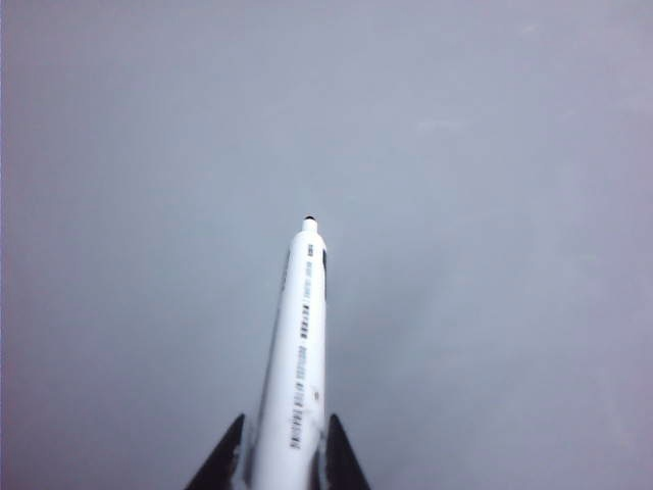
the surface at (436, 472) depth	38.0 cm
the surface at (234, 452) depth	8.3 cm
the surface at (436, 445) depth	37.0 cm
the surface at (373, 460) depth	39.3 cm
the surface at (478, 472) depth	36.7 cm
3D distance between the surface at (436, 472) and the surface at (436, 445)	2.8 cm
